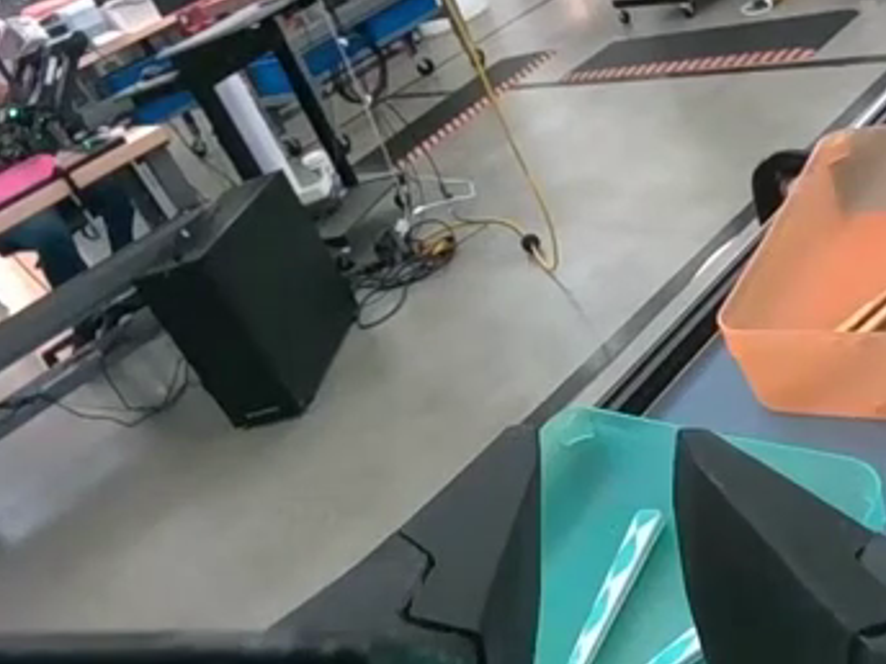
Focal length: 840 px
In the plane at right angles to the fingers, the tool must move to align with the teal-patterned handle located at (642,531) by 4.8 centimetres right and 20.6 centimetres down.
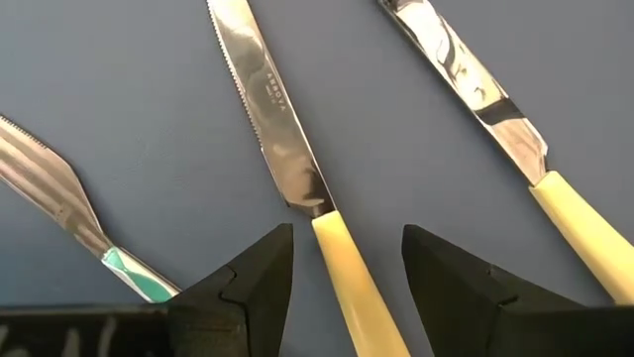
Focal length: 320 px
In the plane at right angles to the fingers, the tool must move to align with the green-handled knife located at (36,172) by 11.0 centimetres left and 2.0 centimetres up.
